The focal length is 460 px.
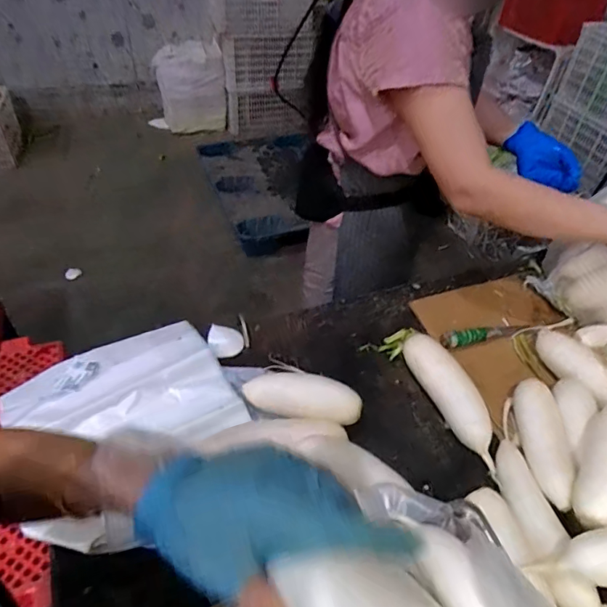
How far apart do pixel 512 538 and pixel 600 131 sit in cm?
171.4

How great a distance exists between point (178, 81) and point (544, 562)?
8.200 ft

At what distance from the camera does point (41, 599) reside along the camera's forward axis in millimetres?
459

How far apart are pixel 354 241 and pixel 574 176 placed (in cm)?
41.0

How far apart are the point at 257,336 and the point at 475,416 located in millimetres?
345

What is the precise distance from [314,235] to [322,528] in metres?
0.80

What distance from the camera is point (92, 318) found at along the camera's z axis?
6.631 feet

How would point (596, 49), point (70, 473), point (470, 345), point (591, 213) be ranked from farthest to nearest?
point (596, 49)
point (470, 345)
point (591, 213)
point (70, 473)

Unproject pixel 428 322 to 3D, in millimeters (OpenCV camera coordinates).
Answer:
(221, 34, 810)

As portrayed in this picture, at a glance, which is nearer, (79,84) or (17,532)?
(17,532)

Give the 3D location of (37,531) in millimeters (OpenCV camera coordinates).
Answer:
(-271, 232, 468)

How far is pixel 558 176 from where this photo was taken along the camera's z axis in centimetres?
75.3

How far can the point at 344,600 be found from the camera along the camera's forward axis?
24.1 cm

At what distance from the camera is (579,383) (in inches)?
25.63

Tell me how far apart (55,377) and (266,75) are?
2337 millimetres

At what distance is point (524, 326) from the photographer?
77.5 centimetres

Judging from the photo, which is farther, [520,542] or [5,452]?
[520,542]

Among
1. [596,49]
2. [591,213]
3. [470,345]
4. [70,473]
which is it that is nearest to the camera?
[70,473]

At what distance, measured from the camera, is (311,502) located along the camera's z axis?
264 millimetres

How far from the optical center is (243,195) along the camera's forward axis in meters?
2.35

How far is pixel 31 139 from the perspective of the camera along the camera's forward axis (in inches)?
61.35

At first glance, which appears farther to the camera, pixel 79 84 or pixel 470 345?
pixel 79 84

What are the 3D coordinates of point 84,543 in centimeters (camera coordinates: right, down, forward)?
(-22.5, 24.7, 47.2)
